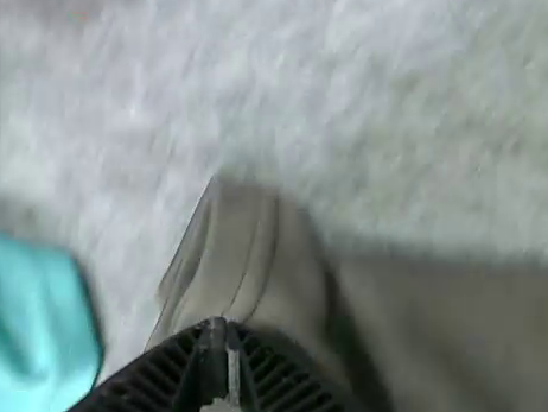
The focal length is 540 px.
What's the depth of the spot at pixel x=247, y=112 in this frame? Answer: Around 15.5 centimeters
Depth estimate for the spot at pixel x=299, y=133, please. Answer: Around 15.8 centimeters
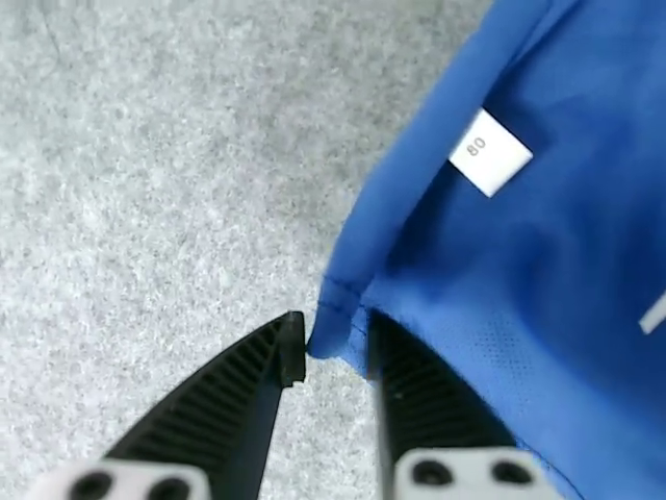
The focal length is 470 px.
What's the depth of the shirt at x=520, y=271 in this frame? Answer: Around 12.3 centimeters
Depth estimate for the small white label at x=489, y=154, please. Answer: Around 12.1 centimeters
